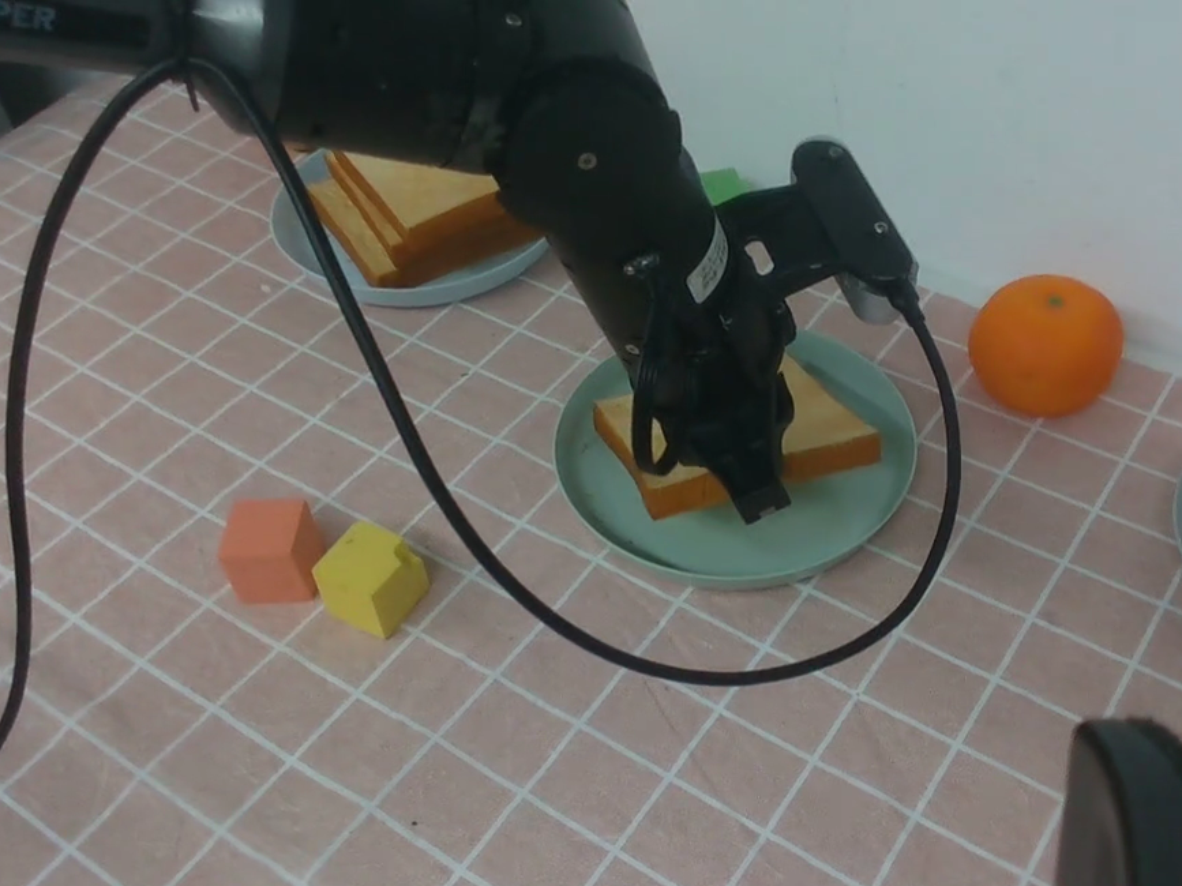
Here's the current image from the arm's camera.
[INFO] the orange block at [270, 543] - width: 4.9cm
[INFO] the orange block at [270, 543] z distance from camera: 58.2cm
